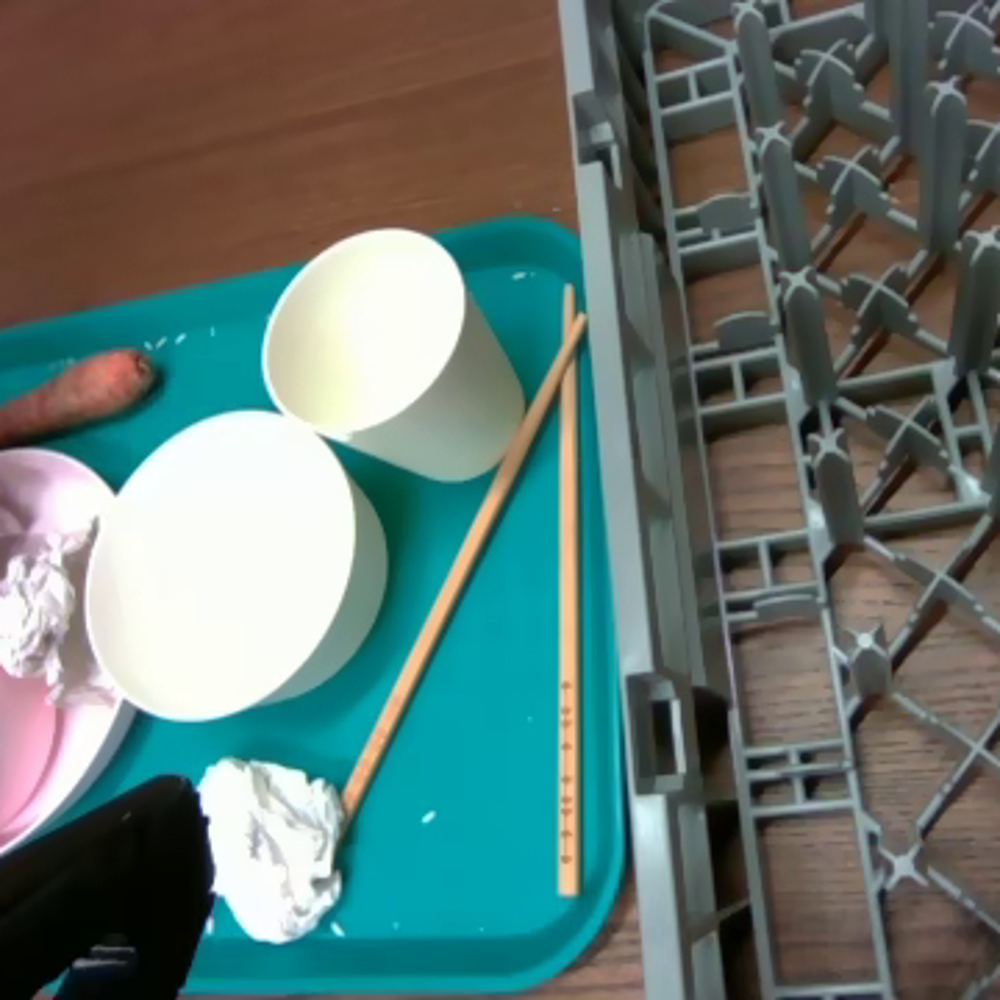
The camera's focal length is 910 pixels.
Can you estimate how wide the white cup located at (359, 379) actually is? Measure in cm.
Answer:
9.3 cm
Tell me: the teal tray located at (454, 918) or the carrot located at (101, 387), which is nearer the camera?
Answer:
The teal tray
